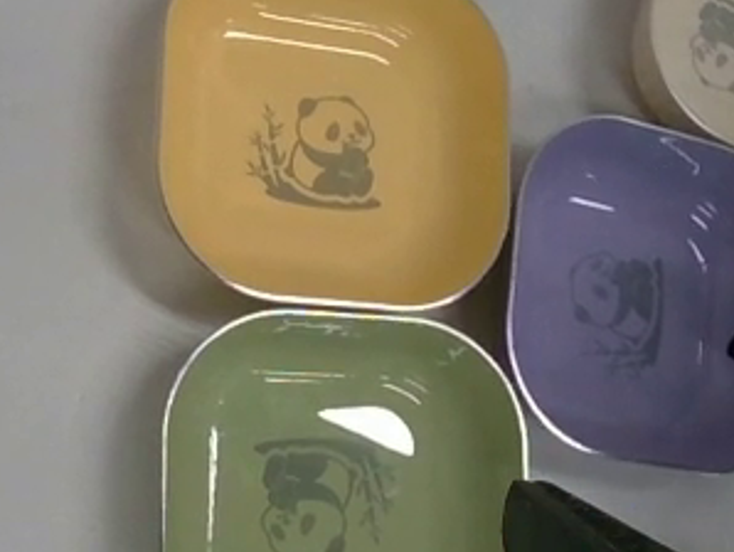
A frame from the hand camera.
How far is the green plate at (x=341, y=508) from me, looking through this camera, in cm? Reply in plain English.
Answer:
The camera is 37.4 cm from the green plate at (x=341, y=508).
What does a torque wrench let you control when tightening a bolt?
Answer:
How tightly it's turned
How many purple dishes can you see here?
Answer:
Just one
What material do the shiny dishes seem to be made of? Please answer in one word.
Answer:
Ceramic
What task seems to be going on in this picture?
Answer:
Handling or sorting small dishes
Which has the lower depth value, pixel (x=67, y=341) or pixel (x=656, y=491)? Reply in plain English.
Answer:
Pixel (x=67, y=341) is closer.
